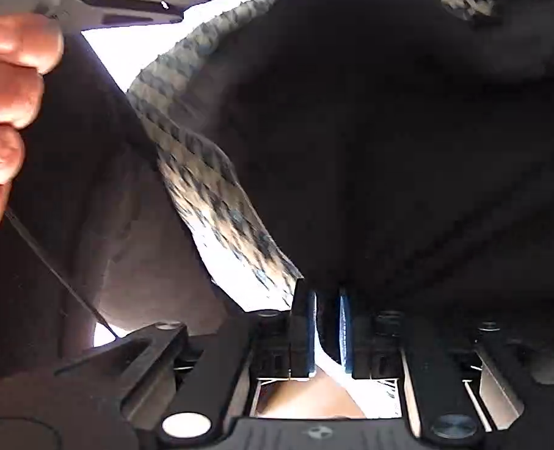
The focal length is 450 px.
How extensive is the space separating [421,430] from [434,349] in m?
0.03

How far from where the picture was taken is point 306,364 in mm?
98

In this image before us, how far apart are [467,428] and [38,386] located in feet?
0.22

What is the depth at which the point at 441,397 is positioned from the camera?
0.06 metres

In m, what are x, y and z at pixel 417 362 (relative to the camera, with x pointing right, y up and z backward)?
(0.024, -0.025, -0.076)

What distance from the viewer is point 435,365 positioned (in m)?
0.07

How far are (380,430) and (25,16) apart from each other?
0.526 feet

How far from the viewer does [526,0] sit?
20.2 cm

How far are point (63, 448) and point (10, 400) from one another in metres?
0.02

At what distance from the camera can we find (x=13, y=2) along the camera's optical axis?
0.434 ft

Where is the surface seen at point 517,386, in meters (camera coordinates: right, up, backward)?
(0.039, -0.027, -0.064)

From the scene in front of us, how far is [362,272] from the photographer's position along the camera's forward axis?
14.9 centimetres

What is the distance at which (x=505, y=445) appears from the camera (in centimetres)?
5.0

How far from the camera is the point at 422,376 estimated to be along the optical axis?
0.233ft

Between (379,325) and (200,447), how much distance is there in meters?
0.05

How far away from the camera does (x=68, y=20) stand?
0.18 metres

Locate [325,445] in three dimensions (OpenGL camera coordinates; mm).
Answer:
(6, -30, -56)

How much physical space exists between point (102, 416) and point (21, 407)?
0.046 ft
